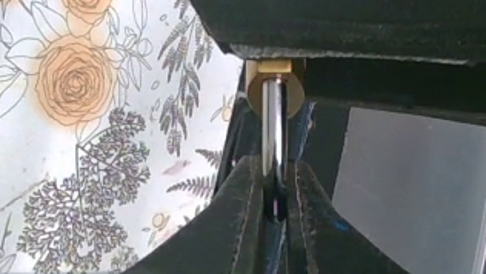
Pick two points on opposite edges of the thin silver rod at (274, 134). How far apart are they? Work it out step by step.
Actual size ~ 2.8 cm
Edges: (274, 77), (274, 217)
Size in pixels = 217 - 77 = 140 px
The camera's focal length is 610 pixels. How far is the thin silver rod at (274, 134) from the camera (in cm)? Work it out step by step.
Depth = focal length * actual size / size in pixels = 610 * 2.8 / 140 = 12.2 cm
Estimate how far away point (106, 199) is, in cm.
29.0
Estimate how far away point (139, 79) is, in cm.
29.8
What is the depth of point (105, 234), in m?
0.293
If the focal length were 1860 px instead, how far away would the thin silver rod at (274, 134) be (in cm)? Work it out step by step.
Depth = focal length * actual size / size in pixels = 1860 * 2.8 / 140 = 37.2 cm
